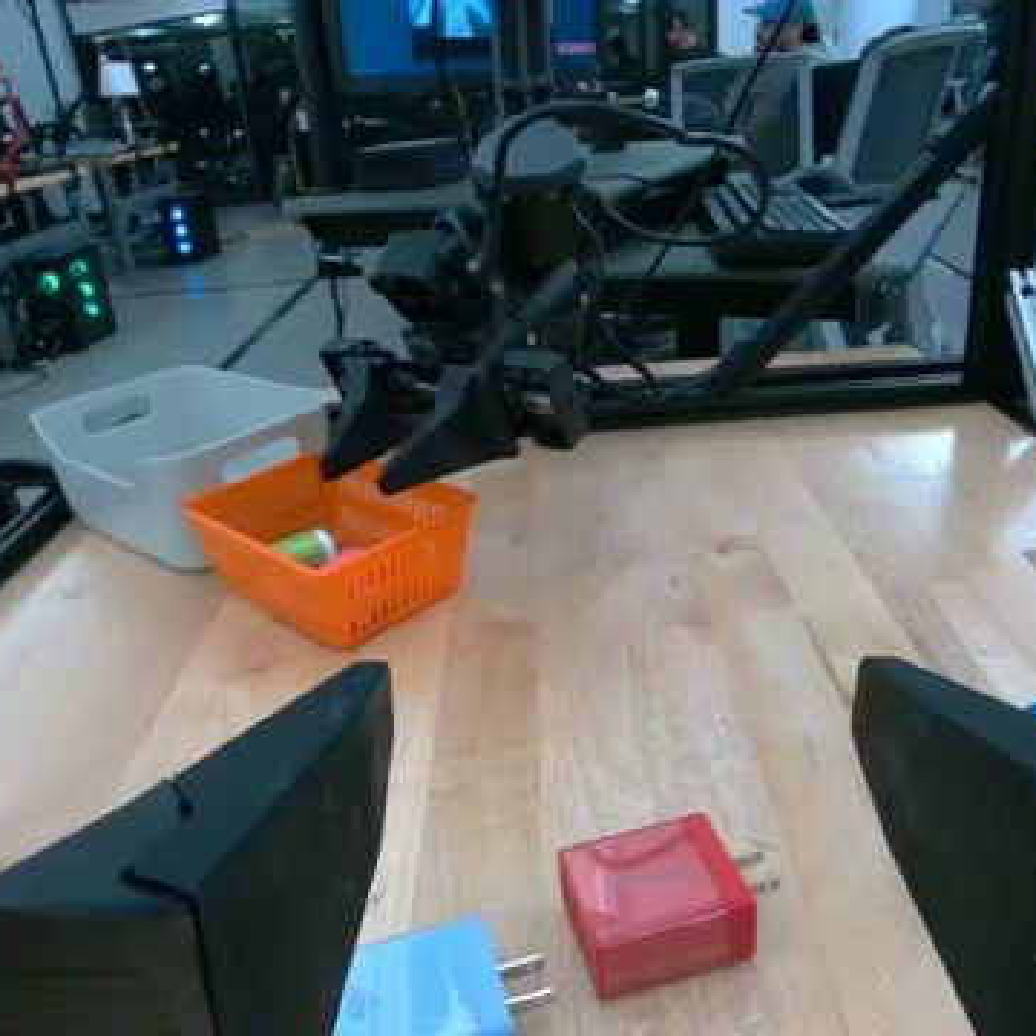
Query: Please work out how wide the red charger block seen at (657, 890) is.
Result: 5.7 cm
